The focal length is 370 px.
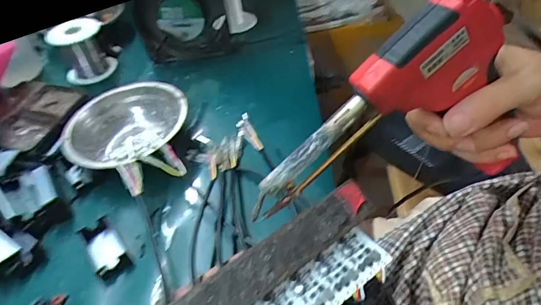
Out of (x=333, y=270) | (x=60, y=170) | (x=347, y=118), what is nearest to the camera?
(x=347, y=118)

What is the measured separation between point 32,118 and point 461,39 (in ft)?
1.54

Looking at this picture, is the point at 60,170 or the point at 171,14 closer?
the point at 60,170

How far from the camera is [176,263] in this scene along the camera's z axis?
12.52 inches

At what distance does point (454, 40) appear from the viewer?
21.5 cm

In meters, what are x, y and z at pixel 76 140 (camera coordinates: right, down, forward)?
(-0.207, -0.013, 0.397)

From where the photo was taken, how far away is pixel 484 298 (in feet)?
0.98

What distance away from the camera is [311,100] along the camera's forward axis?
68.4 centimetres

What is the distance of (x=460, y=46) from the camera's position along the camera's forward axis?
0.22 metres

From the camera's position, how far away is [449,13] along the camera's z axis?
209 millimetres

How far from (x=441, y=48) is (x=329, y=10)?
113.1cm

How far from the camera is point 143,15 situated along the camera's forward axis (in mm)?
501

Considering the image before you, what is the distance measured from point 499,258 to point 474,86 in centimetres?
17.4

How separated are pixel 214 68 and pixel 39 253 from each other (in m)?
0.34

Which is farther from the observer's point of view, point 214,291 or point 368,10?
point 368,10

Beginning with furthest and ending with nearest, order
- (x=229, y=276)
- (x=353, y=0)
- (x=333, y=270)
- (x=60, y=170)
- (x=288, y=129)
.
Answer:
(x=353, y=0) → (x=288, y=129) → (x=60, y=170) → (x=333, y=270) → (x=229, y=276)

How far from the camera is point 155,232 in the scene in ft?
1.12

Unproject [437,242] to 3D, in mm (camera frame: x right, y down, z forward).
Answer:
(174, 94, 389)

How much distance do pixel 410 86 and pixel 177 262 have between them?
0.23m

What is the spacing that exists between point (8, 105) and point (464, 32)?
0.51 m

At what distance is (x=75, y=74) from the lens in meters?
0.53

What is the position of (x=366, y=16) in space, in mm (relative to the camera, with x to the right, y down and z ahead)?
(324, -455, 1250)

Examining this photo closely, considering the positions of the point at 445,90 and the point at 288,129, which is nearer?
the point at 445,90
